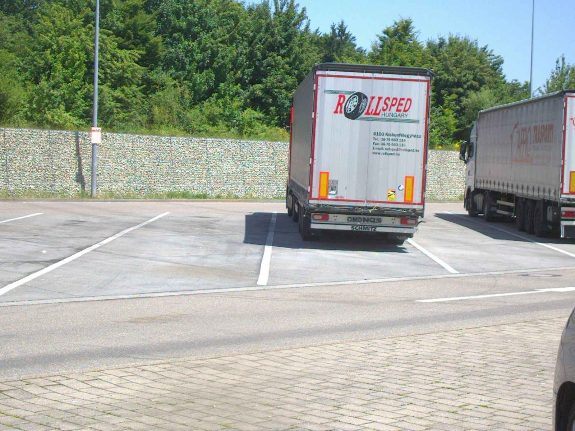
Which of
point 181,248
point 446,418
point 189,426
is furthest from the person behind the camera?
point 181,248

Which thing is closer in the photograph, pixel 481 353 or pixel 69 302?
pixel 481 353

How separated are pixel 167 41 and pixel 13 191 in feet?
41.7

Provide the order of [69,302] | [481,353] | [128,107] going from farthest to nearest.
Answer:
[128,107]
[69,302]
[481,353]

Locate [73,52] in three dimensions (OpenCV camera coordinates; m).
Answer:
(-8.93, -6.74, 51.29)

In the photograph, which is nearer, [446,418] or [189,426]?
[189,426]

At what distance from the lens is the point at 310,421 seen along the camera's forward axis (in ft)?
24.3

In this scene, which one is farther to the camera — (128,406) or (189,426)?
(128,406)

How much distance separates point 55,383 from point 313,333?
460 centimetres

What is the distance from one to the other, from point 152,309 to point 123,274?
4776 millimetres

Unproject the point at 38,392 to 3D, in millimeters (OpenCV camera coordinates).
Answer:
(-1617, 1144, 8006)

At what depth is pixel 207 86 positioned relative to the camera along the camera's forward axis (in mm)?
56615

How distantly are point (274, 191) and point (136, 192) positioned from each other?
7716 mm

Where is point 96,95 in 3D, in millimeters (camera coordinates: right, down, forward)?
(-8048, -5011, 51804)

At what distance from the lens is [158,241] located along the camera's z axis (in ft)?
88.9

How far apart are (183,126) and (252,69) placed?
22.0ft

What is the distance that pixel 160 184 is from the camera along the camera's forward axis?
50683 millimetres

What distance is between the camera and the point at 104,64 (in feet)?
173

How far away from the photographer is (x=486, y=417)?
771cm

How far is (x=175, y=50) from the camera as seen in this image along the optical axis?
56.9 m

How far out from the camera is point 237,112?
189 ft

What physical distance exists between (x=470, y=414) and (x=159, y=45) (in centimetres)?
4944

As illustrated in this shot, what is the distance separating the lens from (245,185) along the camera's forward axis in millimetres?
54003
